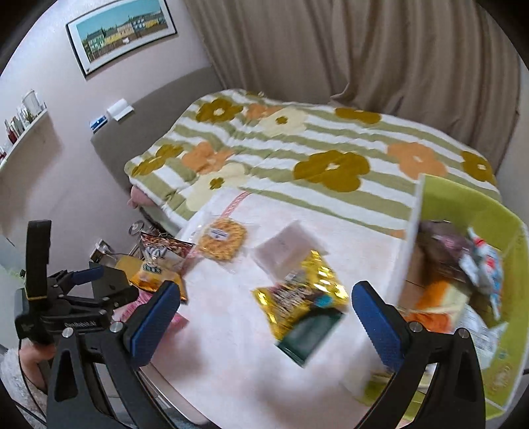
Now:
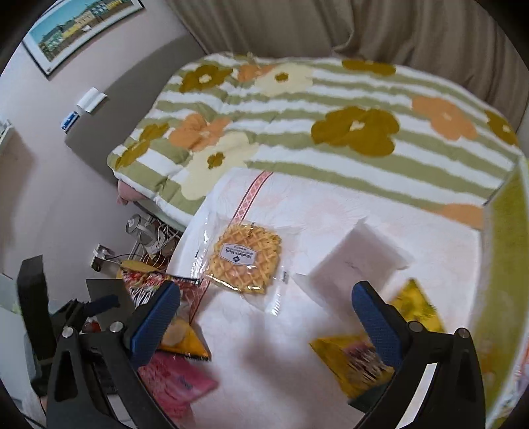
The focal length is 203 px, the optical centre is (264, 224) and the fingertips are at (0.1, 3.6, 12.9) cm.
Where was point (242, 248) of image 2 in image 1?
[221, 231]
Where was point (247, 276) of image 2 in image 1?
[221, 247]
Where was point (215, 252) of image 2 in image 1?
[205, 233]
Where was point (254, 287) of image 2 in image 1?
[224, 253]
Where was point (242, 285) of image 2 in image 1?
[217, 252]
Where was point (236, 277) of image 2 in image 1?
[215, 247]
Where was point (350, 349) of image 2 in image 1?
[273, 288]
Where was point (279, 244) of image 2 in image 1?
[245, 233]
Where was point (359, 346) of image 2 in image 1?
[277, 287]
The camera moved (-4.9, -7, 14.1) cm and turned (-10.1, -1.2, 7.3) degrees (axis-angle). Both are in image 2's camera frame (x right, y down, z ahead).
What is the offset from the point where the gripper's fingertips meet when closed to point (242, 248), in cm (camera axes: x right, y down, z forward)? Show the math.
Match in image 1: (221, 231)
Lens distortion: small
With the camera's turn undone = (221, 231) rotated by (10.1, 1.2, -7.3) degrees = (224, 200)
Disparity in y = 200 - 248 = -48 px
Pixels from centre = 200 - 224 = -24 px
Depth = (focal length * move down - pixels from centre * move ahead) / disparity = (203 * (-7) - (-24) * 14.1) / (-48) = (-1421 - (-338.4)) / (-48) = -1082.6 / (-48) = 22.6 cm
Right of the camera = (x - centre x) * depth / focal length = (242 - 264) * 22.6 / 203 = -2.4 cm
Down from the camera = (y - centre y) * depth / focal length = (248 - 224) * 22.6 / 203 = 2.7 cm
From the fingertips = (right, down, depth) - fingertips = (-2.4, 2.7, 22.6) - (0.1, 3.6, 12.9) = (-2.5, -0.9, 9.7) cm
Between the fingers? no
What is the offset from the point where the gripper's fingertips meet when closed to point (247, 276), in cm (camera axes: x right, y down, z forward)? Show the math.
Match in image 1: (221, 247)
Lens distortion: small
With the camera's turn undone = (221, 247) rotated by (10.1, 1.2, -7.3) degrees = (227, 216)
Disparity in y = 216 - 276 = -60 px
Pixels from centre = 216 - 224 = -8 px
Depth = (focal length * move down - pixels from centre * move ahead) / disparity = (203 * (-7) - (-8) * 14.1) / (-60) = (-1421 - (-112.8)) / (-60) = -1308.2 / (-60) = 21.8 cm
Right of the camera: about -1.9 cm
Down from the camera: about 5.8 cm
From the fingertips = (right, down, depth) - fingertips = (-1.9, 5.8, 21.8) - (0.1, 3.6, 12.9) = (-2.0, 2.2, 8.9) cm
Between the fingers? no
